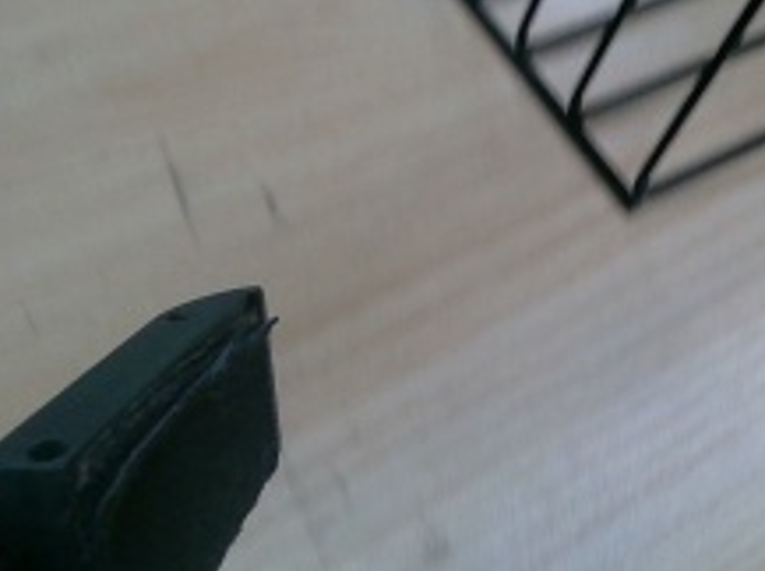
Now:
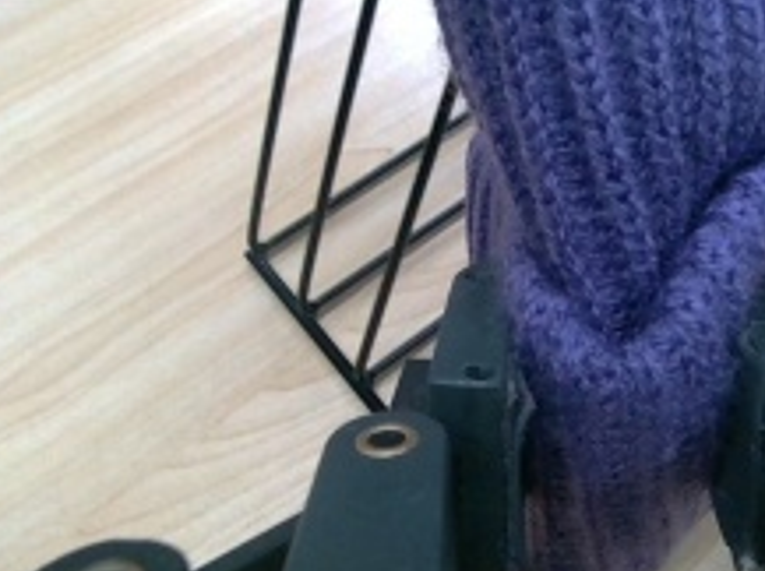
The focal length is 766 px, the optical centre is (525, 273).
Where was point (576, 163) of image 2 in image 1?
moved
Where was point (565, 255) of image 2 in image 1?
moved
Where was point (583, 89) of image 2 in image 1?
moved
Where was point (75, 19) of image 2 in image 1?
out of view
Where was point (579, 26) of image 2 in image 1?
out of view
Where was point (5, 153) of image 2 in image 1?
out of view
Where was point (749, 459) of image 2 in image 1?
on the gripper
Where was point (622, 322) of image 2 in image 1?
out of view
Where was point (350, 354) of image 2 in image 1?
out of view
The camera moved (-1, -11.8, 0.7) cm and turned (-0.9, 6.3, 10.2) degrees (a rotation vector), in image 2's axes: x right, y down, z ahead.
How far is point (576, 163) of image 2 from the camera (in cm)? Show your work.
In image 1: it moved, so can't triangulate
Depth ≈ 7.0 cm
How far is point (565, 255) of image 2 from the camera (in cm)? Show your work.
In image 1: it moved, so can't triangulate
Depth ≈ 7.4 cm
